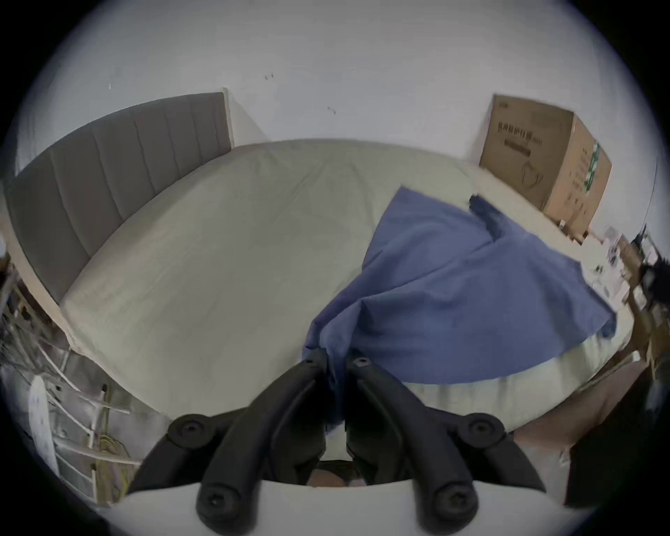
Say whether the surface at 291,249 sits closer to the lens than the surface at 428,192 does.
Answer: yes
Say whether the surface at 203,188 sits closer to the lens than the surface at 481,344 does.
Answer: no
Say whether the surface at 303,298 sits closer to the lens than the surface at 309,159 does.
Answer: yes
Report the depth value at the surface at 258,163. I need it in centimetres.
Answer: 57.0 cm
